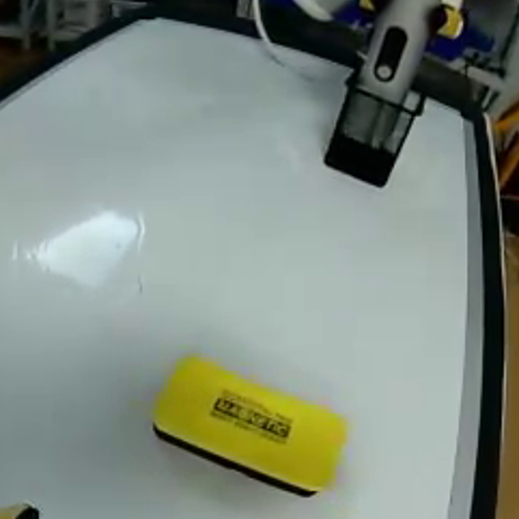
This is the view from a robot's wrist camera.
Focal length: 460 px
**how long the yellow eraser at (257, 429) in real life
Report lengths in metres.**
0.109 metres

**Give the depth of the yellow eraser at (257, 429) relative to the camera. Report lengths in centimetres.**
25.6 centimetres

